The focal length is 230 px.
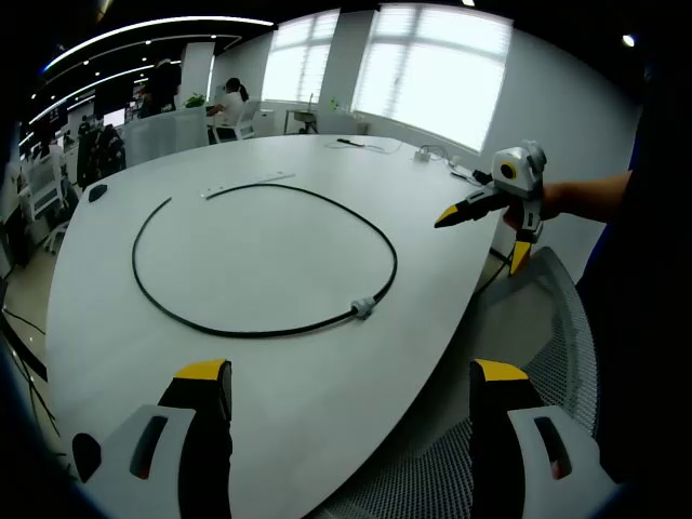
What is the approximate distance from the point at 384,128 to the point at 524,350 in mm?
2912

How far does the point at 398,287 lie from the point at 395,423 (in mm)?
211

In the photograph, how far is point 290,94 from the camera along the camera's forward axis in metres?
3.276

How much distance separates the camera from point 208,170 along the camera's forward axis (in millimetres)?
597

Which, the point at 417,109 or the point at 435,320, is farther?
the point at 417,109

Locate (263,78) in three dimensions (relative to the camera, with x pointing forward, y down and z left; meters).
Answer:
(3.496, -3.995, 1.891)

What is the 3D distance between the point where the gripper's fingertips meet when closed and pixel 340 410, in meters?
0.120

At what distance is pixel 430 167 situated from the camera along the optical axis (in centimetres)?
125.1

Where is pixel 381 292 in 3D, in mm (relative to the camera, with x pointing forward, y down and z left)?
(332, 44, -45)

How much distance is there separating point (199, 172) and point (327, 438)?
762 millimetres

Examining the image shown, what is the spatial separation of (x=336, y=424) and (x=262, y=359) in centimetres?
10.4

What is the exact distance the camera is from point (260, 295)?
0.937ft

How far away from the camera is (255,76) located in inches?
141.09

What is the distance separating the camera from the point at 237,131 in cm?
232.3

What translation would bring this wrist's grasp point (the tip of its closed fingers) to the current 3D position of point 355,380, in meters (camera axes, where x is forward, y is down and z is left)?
(0.109, 0.069, -0.002)

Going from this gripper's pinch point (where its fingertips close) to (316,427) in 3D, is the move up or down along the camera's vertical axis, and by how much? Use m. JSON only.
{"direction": "down", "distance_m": 0.099}

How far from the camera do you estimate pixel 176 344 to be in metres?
0.197

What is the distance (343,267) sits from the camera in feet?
1.197

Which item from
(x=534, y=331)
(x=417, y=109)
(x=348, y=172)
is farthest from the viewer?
(x=417, y=109)

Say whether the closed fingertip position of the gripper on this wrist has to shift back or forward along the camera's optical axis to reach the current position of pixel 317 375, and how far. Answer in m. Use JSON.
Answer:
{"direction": "forward", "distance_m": 0.105}

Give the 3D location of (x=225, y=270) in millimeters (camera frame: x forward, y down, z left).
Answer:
(304, 12, 185)

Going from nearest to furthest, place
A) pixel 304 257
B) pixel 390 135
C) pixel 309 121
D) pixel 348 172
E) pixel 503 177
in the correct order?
1. pixel 503 177
2. pixel 304 257
3. pixel 348 172
4. pixel 390 135
5. pixel 309 121

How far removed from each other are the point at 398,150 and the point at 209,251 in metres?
1.473

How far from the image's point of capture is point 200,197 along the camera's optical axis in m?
0.456

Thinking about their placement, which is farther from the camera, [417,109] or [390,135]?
[390,135]

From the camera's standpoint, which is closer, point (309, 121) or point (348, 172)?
point (348, 172)

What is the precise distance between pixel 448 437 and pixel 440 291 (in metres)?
0.248
